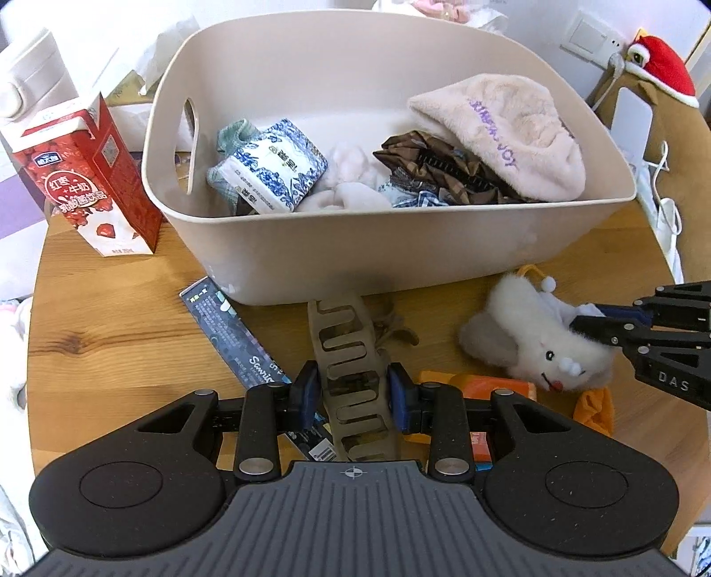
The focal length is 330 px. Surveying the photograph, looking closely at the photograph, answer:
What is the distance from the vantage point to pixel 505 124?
6.84 inches

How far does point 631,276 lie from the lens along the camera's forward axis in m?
0.247

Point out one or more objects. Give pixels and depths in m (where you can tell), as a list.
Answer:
- dark long box (231,337): 0.183 m
- plush toy (533,337): 0.184 m
- blue-and-white tissue pack (271,169): 0.166 m
- beige tub (400,249)
- red milk carton (89,178): 0.134 m
- pink fluffy hat (511,133): 0.173 m

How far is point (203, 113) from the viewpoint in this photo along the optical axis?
201 mm

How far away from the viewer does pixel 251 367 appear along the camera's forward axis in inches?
6.92

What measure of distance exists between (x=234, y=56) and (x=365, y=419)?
271 mm

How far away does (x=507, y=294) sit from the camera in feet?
0.660

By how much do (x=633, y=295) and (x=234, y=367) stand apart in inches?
14.09

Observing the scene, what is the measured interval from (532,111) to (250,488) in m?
0.240

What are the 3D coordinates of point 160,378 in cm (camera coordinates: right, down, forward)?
(-13.3, 6.1, 19.0)

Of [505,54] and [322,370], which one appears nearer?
[322,370]

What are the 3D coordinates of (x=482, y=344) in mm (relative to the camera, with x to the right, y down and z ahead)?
(85, 36, 203)

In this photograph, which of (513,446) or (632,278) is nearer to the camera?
(513,446)

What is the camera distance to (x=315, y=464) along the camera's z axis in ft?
0.201

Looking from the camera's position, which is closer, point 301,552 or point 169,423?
point 301,552

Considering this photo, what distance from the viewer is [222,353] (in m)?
0.178

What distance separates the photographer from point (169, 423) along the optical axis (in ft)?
0.251

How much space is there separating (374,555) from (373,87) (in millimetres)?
321
